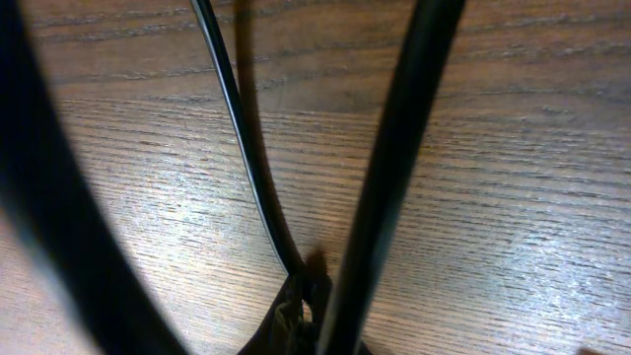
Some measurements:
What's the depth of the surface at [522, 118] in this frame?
63 mm
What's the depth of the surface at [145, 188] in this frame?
100 mm
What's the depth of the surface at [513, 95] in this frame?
62 mm
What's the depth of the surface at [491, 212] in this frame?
74 mm
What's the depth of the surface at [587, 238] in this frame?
71 mm
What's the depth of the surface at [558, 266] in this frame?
75 mm
